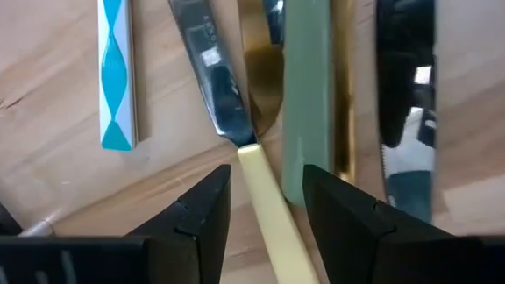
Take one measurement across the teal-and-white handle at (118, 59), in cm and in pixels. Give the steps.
Real size ≈ 1.3 cm
Edge pixels: (98, 60), (132, 59)
Size in the image = √((132 − 98)² + (60 − 59)²) = 34 px
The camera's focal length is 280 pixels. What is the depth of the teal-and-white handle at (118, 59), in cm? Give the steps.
Depth = focal length × real size ÷ size in the image = 280 × 1.3 ÷ 34 = 10.7 cm
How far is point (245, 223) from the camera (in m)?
0.138
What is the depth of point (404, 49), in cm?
9.7
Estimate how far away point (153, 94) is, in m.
0.122
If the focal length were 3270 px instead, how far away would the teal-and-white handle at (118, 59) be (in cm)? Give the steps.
Depth = focal length × real size ÷ size in the image = 3270 × 1.3 ÷ 34 = 125.0 cm
